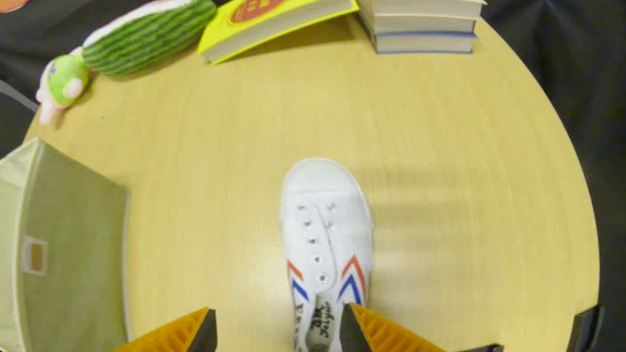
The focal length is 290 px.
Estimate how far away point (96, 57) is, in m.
0.400
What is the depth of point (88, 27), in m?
0.502
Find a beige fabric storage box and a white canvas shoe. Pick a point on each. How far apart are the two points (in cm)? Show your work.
Beige fabric storage box: pixel (48, 257), depth ≈ 22.4 cm
White canvas shoe: pixel (323, 248), depth ≈ 23.9 cm
Difference across the image ≈ 28.4 cm
Depth difference = 23.9 − 22.4 = 1.5 cm
Straight-line distance = √(difference across the image² + depth difference²) = √(28.4² + 1.5²) = 28.4 cm
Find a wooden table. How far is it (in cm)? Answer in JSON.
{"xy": [467, 168], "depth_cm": 27.3}
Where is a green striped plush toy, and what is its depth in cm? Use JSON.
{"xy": [137, 37], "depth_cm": 37.7}
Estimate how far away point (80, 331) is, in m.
0.235
